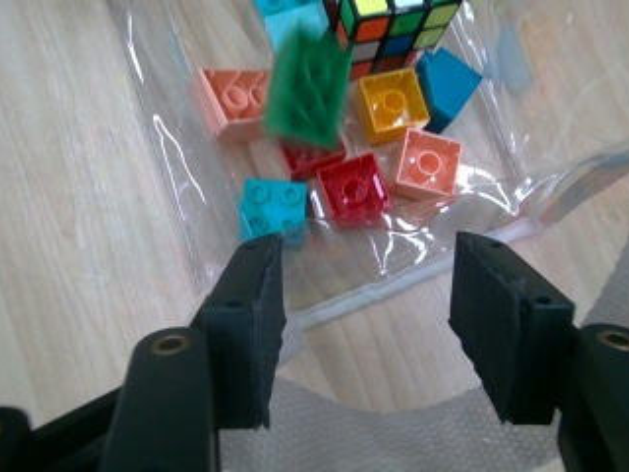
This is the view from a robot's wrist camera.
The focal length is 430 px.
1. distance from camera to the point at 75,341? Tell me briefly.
The distance from the camera to the point at 75,341 is 21.9 cm.
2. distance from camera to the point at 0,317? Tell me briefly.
The distance from the camera to the point at 0,317 is 21.8 cm.
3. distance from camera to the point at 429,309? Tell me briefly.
The distance from the camera to the point at 429,309 is 23.5 cm.
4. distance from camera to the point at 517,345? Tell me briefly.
The distance from the camera to the point at 517,345 is 7.1 cm.
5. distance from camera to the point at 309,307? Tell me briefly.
The distance from the camera to the point at 309,307 is 22.9 cm.
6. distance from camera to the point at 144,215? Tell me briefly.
The distance from the camera to the point at 144,215 is 23.0 cm.
